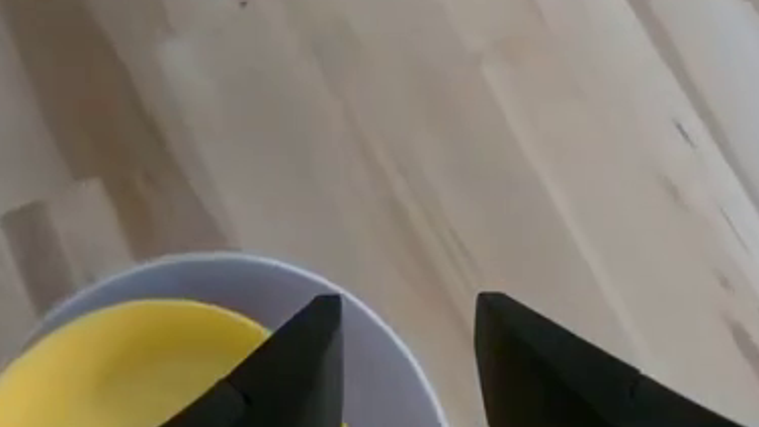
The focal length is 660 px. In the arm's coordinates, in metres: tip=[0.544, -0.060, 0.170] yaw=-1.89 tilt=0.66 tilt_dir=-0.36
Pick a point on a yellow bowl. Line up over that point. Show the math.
Yellow bowl: at (110, 387)
Spot straight below the gripper: (374, 365)
Error right in the picture ~ -0.087 m
Error up in the picture ~ -0.008 m
Picture right, in the arm's axes = (cos(yaw), sin(yaw)) = (cos(-1.89), sin(-1.89)) = (-0.314, -0.949)
Picture up, in the arm's axes = (-sin(yaw), cos(yaw)) = (0.949, -0.314)
Move = error right * picture right + error up * picture up = -0.087 * (-0.314, -0.949) + (-0.008) * (0.949, -0.314) = (0.020, 0.085) m
Target = tip + move = (0.544, -0.060) + (0.020, 0.085) = (0.564, 0.025) m
Distance to move = sqrt(0.020**2 + 0.085**2) = 0.087 m
Lined up already (within 0.02 m)? 0.087 >= 0.02, so no
